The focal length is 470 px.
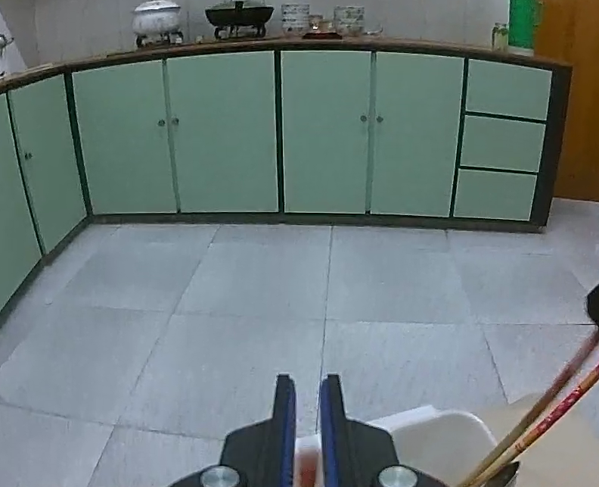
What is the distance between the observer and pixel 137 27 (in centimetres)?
188.4

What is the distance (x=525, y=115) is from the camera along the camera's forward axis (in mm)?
1707

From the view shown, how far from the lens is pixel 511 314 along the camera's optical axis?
55.85 inches

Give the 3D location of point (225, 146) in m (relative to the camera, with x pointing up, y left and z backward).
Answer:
(0.410, 0.310, -1.918)

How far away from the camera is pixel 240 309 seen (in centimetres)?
148.4

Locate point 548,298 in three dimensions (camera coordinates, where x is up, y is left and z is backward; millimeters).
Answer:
(-186, -895, -1490)

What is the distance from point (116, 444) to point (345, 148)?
4.573ft

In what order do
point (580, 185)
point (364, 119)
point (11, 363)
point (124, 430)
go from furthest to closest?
point (580, 185) → point (364, 119) → point (11, 363) → point (124, 430)

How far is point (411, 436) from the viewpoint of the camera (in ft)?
0.871

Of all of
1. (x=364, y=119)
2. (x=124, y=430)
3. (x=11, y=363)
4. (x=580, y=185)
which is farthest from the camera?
(x=580, y=185)

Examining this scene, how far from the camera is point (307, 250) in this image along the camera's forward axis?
6.028ft

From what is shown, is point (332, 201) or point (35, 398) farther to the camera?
point (332, 201)

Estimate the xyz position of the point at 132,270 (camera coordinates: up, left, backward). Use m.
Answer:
(-0.096, 0.647, -1.723)

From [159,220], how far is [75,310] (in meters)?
0.741

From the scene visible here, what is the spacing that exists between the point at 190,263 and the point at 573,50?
7.247 ft

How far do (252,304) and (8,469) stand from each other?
90.9cm

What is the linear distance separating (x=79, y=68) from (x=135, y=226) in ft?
2.575

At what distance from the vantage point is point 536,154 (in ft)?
5.823

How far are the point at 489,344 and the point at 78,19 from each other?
255.6 cm

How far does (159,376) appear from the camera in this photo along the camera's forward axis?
47.27 inches

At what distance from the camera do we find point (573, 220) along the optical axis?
2.115 m

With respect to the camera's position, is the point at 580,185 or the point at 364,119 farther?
the point at 580,185

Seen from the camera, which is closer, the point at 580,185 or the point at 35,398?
the point at 35,398
